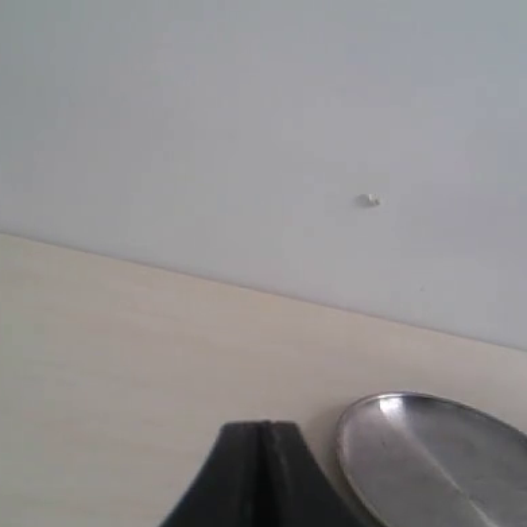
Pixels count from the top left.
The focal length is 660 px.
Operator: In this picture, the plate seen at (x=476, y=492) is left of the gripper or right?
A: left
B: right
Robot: B
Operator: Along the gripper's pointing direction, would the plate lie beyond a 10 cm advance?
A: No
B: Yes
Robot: B
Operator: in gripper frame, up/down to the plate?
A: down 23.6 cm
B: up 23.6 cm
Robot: A
